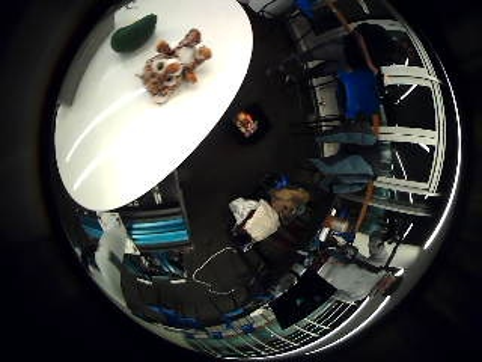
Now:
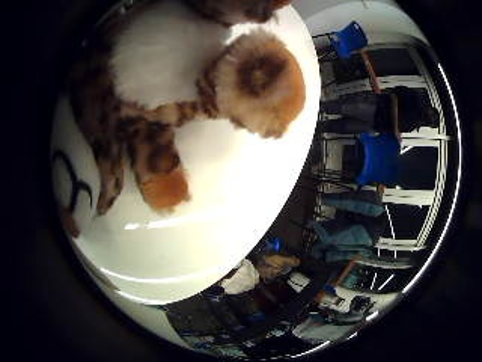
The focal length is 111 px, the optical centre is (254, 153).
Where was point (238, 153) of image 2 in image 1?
[209, 75]
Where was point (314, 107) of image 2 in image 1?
[246, 54]
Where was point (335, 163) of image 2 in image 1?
[332, 110]
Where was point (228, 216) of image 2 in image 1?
[209, 94]
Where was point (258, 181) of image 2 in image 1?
[218, 83]
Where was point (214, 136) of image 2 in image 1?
[201, 72]
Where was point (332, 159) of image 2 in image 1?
[327, 106]
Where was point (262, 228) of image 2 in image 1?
[226, 101]
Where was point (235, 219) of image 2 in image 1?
[212, 95]
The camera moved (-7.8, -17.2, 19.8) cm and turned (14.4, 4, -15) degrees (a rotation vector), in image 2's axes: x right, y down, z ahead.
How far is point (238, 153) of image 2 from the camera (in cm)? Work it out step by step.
In image 1: (209, 75)
Lens distortion: too large to triangulate
Depth by eye ≈ 9.4 cm
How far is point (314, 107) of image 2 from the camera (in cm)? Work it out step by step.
In image 1: (246, 54)
Lens distortion: too large to triangulate
Depth by eye ≈ 17.4 cm
